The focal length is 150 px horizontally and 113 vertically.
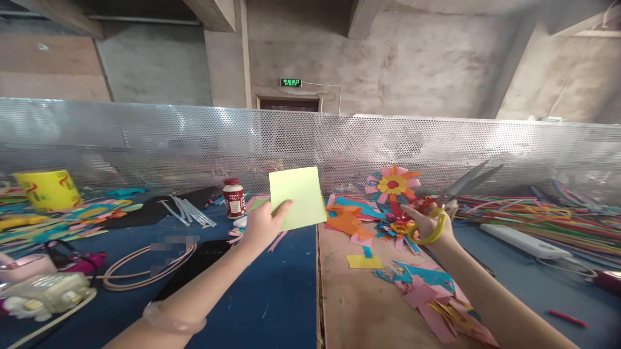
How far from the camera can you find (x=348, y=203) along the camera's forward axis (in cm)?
64.9

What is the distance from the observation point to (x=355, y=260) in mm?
343

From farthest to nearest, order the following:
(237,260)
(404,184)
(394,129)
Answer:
(394,129) → (404,184) → (237,260)

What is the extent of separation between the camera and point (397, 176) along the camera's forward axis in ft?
1.07

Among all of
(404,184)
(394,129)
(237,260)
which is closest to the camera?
(237,260)

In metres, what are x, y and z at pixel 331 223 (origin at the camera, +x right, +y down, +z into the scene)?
(0.060, 0.211, 0.492)

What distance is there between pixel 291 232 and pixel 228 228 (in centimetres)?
18.7

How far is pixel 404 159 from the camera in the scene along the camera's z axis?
0.68 meters

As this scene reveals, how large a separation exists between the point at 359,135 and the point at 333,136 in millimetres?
107

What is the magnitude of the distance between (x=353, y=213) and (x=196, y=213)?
0.53 meters

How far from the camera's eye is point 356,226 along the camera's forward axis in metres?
0.47

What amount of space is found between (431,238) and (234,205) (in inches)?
19.64

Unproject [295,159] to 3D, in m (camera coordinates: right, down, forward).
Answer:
(-0.080, -0.092, 0.701)

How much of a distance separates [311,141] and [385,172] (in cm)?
41.8

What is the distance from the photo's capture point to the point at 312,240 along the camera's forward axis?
402 mm

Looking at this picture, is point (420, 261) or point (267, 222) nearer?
point (267, 222)

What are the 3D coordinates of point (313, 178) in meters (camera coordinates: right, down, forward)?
(0.001, 0.012, 0.306)

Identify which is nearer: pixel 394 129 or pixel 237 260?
pixel 237 260

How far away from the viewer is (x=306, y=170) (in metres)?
0.29

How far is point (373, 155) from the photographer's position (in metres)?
0.67

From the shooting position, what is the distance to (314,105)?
2.49m

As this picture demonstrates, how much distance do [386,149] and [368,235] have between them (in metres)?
0.47
